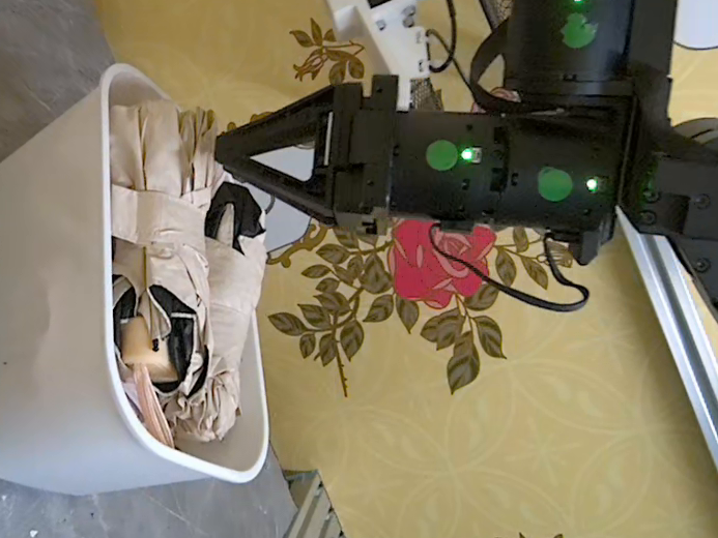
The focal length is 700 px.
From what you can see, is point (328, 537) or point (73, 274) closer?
point (73, 274)

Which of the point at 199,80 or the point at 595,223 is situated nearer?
the point at 595,223

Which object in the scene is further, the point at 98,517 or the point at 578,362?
the point at 578,362

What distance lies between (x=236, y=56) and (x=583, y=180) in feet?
1.550

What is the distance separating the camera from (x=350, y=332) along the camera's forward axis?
0.804 meters

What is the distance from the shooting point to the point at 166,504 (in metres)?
0.552

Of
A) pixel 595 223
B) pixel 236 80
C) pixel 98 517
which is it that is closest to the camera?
pixel 595 223

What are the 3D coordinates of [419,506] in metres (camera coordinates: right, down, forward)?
(0.056, 0.250, 0.838)

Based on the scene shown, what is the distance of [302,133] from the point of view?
0.397 m

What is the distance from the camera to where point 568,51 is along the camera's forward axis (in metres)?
0.369

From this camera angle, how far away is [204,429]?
41.9cm

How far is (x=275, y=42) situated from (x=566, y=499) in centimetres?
53.7

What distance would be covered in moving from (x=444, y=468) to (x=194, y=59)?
1.664 ft

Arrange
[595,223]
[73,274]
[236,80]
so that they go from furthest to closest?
[236,80] > [595,223] > [73,274]

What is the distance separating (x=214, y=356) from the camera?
1.405 ft

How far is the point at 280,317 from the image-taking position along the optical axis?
0.814 m

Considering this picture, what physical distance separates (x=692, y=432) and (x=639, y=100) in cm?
47.8

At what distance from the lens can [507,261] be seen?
758 millimetres

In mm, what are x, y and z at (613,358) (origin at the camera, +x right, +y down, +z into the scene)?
(230, 79, 763)

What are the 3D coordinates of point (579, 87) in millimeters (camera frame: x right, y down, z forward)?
(99, -83, 372)

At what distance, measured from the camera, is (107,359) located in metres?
0.335

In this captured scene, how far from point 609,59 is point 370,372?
0.495 meters

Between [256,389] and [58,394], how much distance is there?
0.528 ft
